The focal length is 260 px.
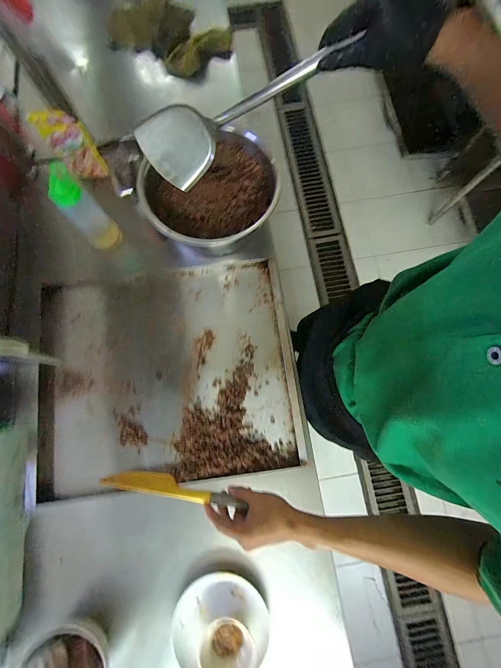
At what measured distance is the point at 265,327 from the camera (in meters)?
0.68

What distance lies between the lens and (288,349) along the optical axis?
647mm

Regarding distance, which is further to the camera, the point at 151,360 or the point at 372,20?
the point at 151,360

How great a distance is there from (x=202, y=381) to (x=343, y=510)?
3.614 ft

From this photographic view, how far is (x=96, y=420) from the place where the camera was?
630 millimetres

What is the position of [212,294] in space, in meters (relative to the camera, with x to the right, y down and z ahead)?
(-0.103, -0.107, 0.703)

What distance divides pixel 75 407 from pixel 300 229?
1.66m

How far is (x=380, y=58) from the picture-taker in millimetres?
365

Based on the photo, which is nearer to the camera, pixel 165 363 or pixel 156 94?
pixel 165 363

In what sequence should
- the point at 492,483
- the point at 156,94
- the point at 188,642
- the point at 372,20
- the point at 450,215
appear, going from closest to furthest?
1. the point at 492,483
2. the point at 372,20
3. the point at 188,642
4. the point at 156,94
5. the point at 450,215

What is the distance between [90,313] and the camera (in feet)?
2.27

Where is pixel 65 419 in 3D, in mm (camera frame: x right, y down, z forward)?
(-436, 202, 615)

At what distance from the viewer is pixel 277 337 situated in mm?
673

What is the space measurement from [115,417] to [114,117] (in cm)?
116.7

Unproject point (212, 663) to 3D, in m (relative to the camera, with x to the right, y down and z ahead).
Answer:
(-0.073, 0.636, 0.504)

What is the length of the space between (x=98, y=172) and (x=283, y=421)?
0.87 m

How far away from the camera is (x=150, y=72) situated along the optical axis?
90.5 cm

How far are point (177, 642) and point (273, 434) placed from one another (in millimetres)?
439

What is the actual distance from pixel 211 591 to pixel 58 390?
582 millimetres

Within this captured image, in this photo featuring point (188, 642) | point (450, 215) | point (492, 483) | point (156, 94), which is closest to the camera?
point (492, 483)

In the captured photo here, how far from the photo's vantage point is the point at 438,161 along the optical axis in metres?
1.68

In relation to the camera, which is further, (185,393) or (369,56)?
(185,393)

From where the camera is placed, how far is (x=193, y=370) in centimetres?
66.5
